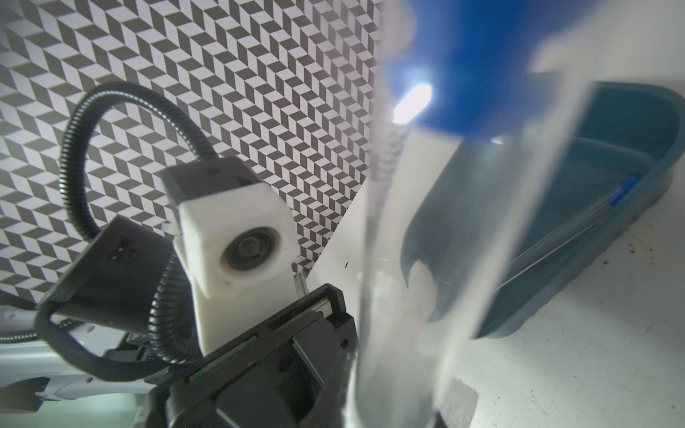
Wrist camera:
camera-to-spot at [308, 55] distance (metres) = 0.50
the spot at [262, 156] camera range (metres) = 0.54
distance from camera to the spot at [193, 380] (metres) = 0.10
the spot at [239, 114] depth estimate (metres) = 0.49
depth at the spot at [174, 61] (metres) = 0.43
depth reading for the spot at [166, 57] (metres) = 0.42
measured distance the spot at [174, 61] to the spot at [319, 98] (metres) = 0.27
3D dist the spot at [239, 114] to the spot at [193, 380] (metres) = 0.51
